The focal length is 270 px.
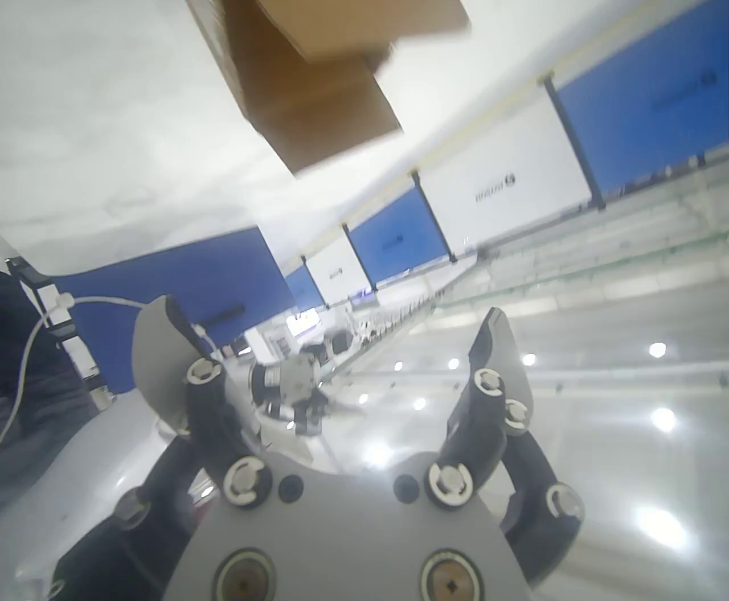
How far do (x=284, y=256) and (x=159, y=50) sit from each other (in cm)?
499.7

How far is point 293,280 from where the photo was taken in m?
5.73

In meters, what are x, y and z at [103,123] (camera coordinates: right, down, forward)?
(-0.180, -0.127, 0.180)

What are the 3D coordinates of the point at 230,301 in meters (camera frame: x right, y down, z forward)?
(-0.270, 0.003, 0.593)

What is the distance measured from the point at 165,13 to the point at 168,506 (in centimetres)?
22.9

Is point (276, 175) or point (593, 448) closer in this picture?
point (276, 175)

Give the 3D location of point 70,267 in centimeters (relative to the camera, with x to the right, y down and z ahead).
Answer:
(-39.0, -4.5, 35.1)

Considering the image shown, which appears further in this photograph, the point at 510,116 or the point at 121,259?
the point at 510,116

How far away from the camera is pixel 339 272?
4.86 meters

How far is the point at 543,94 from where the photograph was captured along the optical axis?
221.0 cm

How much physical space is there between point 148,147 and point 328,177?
31.0 cm

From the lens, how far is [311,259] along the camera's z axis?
5.21m

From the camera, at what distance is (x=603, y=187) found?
7.039 feet

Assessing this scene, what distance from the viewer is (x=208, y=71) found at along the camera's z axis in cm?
18.3

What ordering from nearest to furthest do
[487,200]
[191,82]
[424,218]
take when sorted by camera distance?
[191,82]
[487,200]
[424,218]

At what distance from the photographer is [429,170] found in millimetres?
3142

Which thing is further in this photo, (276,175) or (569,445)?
(569,445)

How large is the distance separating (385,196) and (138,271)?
3549 mm

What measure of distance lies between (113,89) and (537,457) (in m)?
0.29

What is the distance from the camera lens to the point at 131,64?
151 millimetres

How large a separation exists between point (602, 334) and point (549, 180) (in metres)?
2.68

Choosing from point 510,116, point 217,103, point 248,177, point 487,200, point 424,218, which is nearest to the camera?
point 217,103

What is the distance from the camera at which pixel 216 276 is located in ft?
1.89
